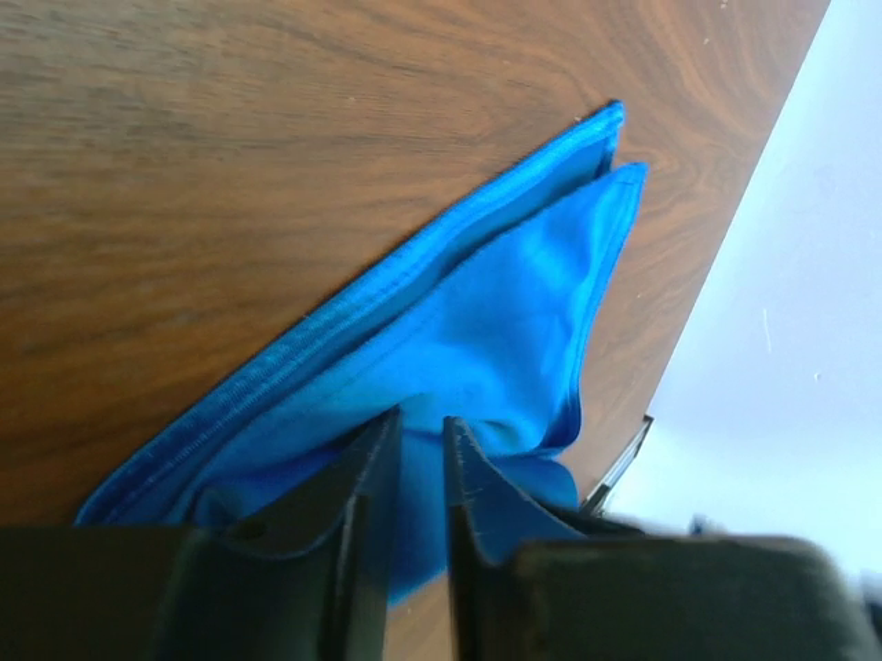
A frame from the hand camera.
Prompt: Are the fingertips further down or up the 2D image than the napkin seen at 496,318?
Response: The fingertips are further down in the 2D image.

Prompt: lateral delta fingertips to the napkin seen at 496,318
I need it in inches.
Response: 0.9 in right, more or less.

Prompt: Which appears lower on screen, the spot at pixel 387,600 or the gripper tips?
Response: The spot at pixel 387,600 is lower in the photo.

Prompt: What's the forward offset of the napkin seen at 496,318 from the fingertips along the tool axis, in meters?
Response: 0.038 m ahead.

